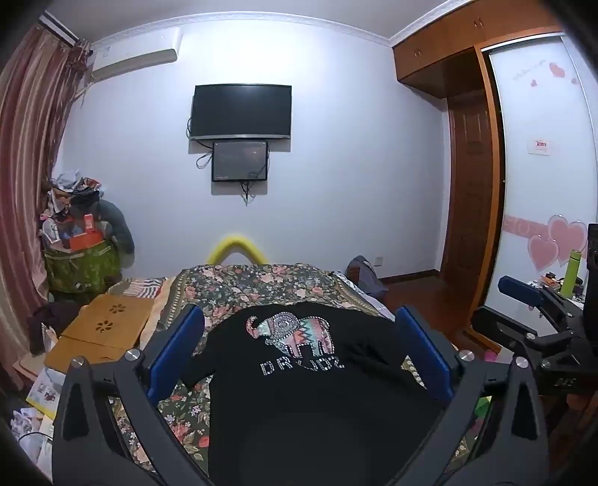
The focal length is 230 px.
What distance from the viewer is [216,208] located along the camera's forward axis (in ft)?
5.292

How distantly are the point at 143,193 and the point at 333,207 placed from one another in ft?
5.022

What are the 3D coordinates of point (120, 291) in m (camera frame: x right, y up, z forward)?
(-0.899, -0.249, 0.867)

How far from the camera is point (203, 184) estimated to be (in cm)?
154.7

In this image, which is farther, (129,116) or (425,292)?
(425,292)

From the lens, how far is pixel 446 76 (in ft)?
4.363

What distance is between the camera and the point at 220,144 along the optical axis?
1.436m

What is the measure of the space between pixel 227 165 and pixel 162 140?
58.6cm

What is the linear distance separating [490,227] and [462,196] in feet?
3.421

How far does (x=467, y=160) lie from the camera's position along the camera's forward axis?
1.756m

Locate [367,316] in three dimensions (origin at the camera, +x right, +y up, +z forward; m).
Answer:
(0.193, -0.217, 0.621)

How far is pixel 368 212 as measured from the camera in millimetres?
1947

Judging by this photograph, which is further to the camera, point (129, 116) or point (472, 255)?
point (472, 255)

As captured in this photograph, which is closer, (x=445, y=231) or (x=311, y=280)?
(x=311, y=280)

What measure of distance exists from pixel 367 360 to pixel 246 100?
1.684 metres

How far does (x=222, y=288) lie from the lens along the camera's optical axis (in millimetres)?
855

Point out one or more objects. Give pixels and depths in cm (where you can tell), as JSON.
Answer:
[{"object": "small black T-shirt", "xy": [307, 396], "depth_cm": 33.2}, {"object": "yellow foam tube", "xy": [235, 241], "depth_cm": 169.2}, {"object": "floral bedspread", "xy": [261, 288], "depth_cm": 94.6}, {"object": "folding wooden lap table", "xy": [104, 329]}]

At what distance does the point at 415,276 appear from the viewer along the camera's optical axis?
227.4 cm
